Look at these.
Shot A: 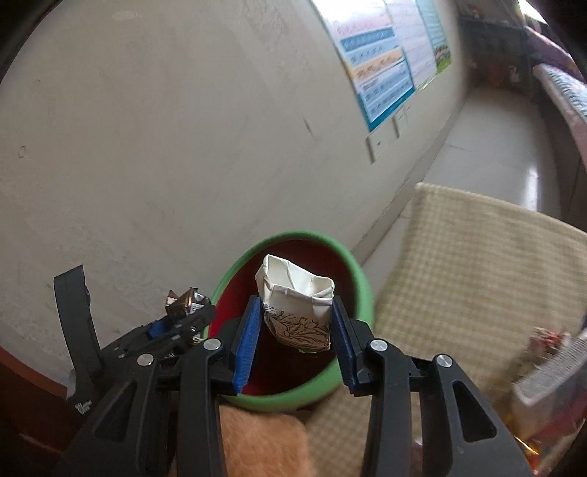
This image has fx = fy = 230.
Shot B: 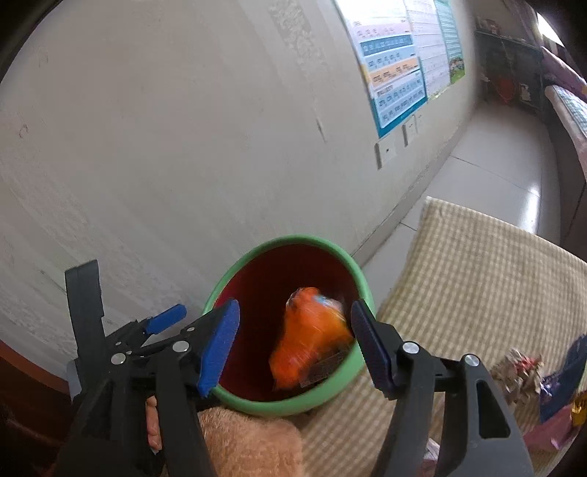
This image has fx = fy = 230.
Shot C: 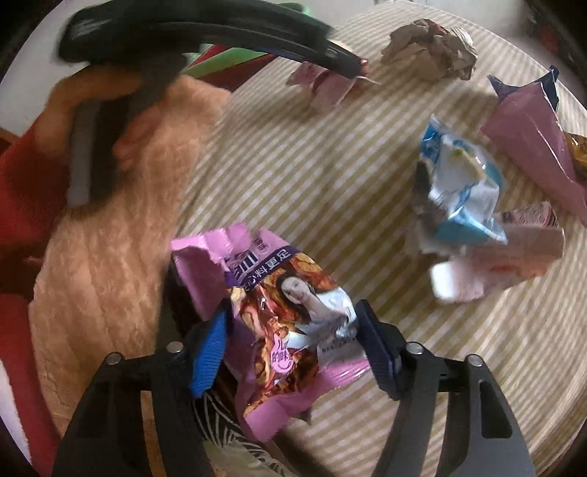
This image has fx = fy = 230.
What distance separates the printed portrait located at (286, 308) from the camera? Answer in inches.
4.1 in

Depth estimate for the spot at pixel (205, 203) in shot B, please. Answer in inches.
14.5 in

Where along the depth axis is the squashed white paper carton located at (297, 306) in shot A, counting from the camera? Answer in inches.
4.7 in

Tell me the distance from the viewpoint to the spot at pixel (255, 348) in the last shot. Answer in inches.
3.8 in

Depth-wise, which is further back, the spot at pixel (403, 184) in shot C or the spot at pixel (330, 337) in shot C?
the spot at pixel (403, 184) in shot C

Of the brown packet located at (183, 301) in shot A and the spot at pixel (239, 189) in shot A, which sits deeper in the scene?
the spot at pixel (239, 189) in shot A

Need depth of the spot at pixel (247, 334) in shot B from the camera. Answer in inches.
15.0 in

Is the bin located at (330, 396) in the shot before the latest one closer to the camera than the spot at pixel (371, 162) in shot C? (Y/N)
N

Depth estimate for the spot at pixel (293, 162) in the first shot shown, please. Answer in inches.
18.0 in

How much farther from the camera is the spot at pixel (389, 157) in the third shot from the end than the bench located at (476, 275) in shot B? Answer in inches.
18.0 in

